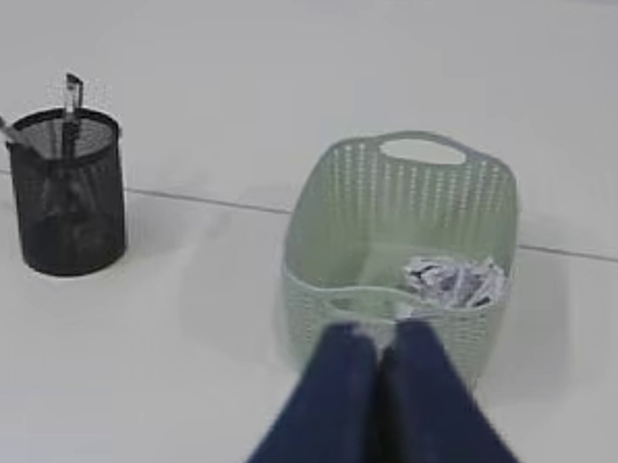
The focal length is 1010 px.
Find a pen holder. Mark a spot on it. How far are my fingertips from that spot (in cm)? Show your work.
Where the fingertips would meet: pixel (372, 352), depth ≈ 12.1 cm
Pen holder: pixel (67, 183), depth ≈ 74.0 cm
Ahead = object depth − fingertip depth = 74.0 − 12.1 = 61.9 cm
Right of the fingertips ≈ -22.7 cm
Down from the fingertips ≈ 0.7 cm
Total distance = √(ahead² + right² + down²) = √(61.9² + (-22.7)² + 0.7²) = 65.9 cm
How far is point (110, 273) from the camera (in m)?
0.780
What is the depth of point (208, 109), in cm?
103.6
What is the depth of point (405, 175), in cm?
81.3
